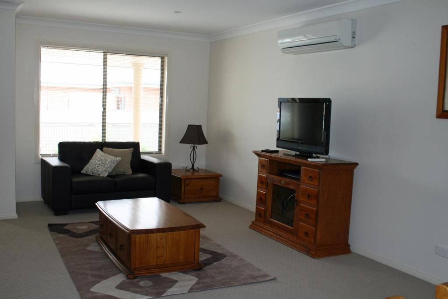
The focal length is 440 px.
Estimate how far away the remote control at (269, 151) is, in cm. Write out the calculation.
Edge pixels: (260, 150), (278, 151)
Real size across the line of sight ≈ 20.6 cm
Size in the image = sqrt((278 - 260)^2 + (151 - 150)^2) = 18 px
Distance from the camera = focal length * real size / size in the image = 440 * 20.6 / 18 = 503.6 cm
